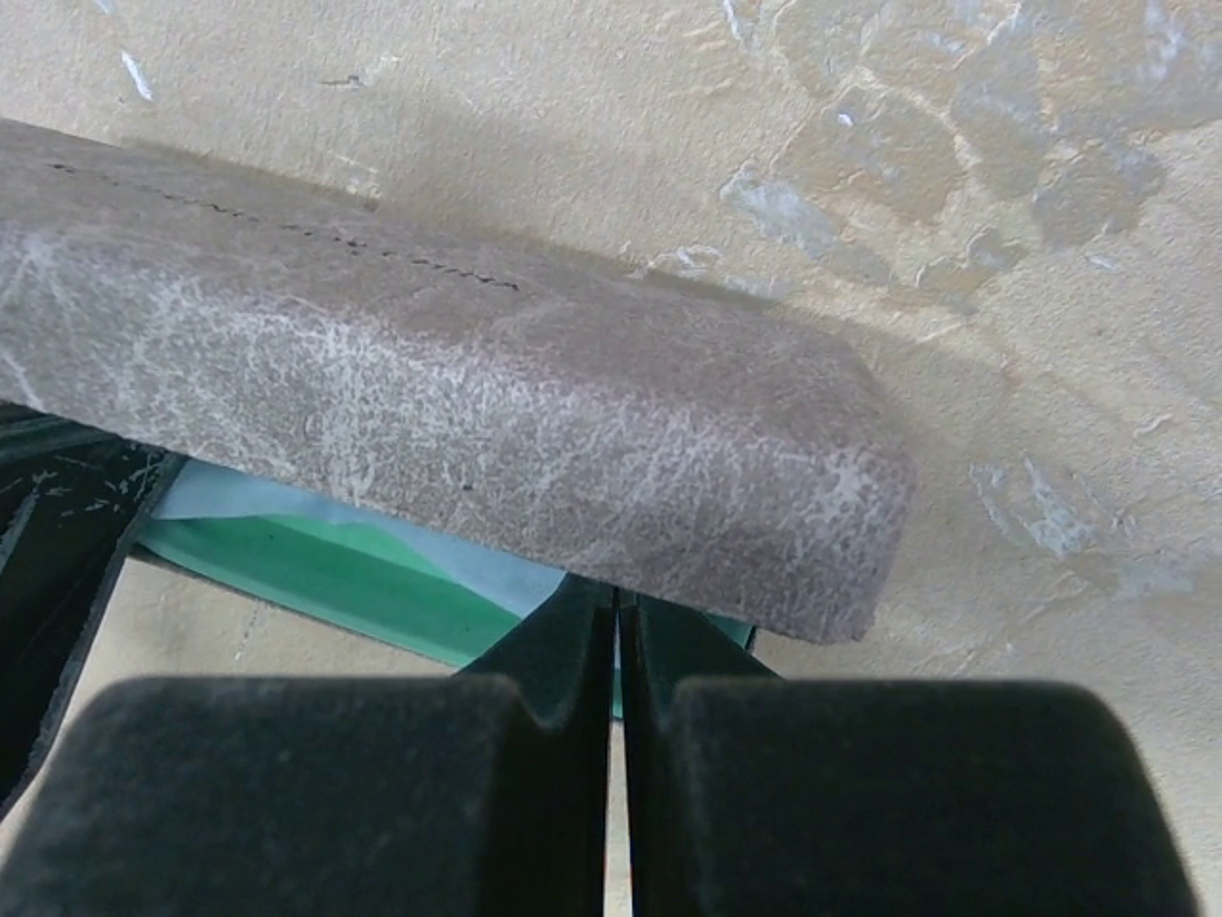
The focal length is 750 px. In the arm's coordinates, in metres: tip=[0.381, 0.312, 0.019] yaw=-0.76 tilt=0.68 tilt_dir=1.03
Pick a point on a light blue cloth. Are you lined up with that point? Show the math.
Light blue cloth: pixel (210, 491)
Spot straight below the gripper: (623, 538)
Gap right in the image ≈ -0.087 m
Gap up in the image ≈ 0.009 m
Image right, in the arm's axes = (cos(yaw), sin(yaw)) = (cos(-0.76), sin(-0.76)) = (0.725, -0.689)
Image up, in the arm's axes = (-sin(yaw), cos(yaw)) = (0.689, 0.725)
Move = gap right * image right + gap up * image up = -0.087 * (0.725, -0.689) + 0.009 * (0.689, 0.725) = (-0.057, 0.066) m
New position = tip + move = (0.381, 0.312) + (-0.057, 0.066) = (0.324, 0.378) m
Length of the move = sqrt((-0.057)^2 + 0.066^2) = 0.087 m
Lined up (within 0.02 m)? 0.087 >= 0.02, so no
